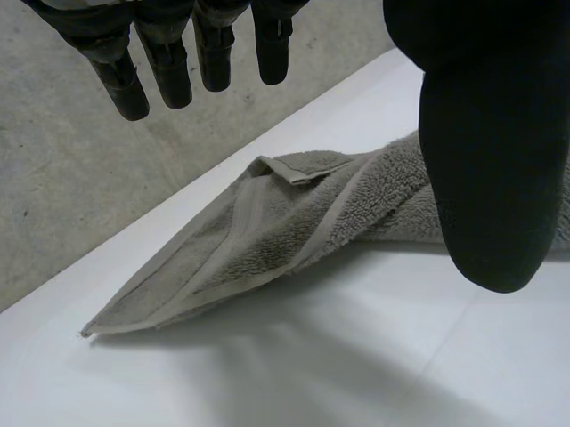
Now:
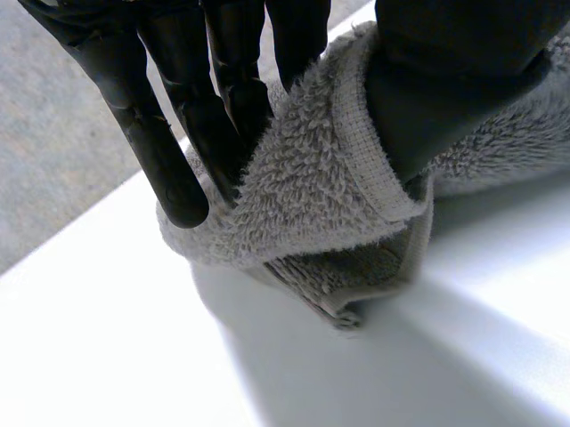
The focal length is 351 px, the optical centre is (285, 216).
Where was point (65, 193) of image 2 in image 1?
out of view
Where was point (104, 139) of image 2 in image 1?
[41, 219]
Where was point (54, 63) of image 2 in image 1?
out of view
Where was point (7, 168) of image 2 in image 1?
out of view
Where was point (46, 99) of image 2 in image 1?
out of view
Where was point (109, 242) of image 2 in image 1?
[31, 388]
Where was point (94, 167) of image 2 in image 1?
[24, 253]
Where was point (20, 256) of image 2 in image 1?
out of view
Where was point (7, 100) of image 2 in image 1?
out of view
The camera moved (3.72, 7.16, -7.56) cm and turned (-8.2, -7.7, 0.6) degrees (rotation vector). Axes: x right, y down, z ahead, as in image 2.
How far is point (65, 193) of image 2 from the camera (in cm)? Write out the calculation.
Match in image 1: out of view, so can't triangulate
Depth ≈ 62.1 cm
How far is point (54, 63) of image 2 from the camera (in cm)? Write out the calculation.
Match in image 1: out of view, so can't triangulate
Depth ≈ 56.8 cm
